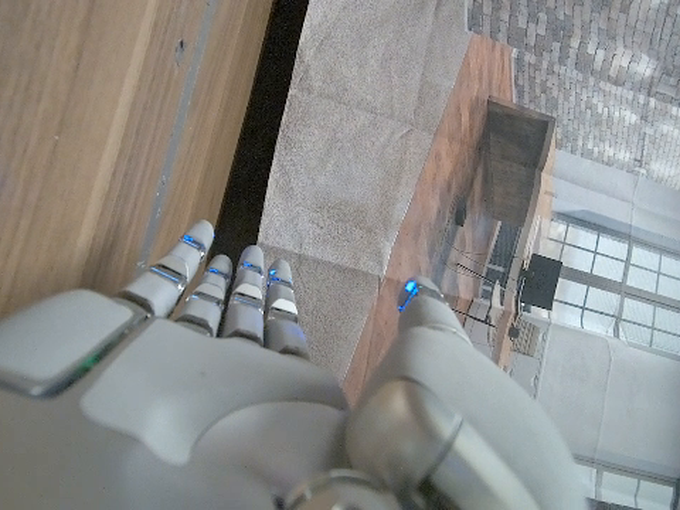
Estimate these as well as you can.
The distance from the camera to pixel <163, 125> is 20.8 centimeters.
The range from the camera to pixel <374, 251> is 48.2 centimeters.
Relative to the camera, pixel <204, 133> sits at a depth of 30.3 centimeters.
Pixel <163, 125> and pixel <204, 133> are 10.0 centimeters apart.
The camera depth at pixel <197, 41> is 23.5 centimeters.
Measured point to point, pixel <197, 41> and pixel <312, 233> are 26.6 centimeters apart.
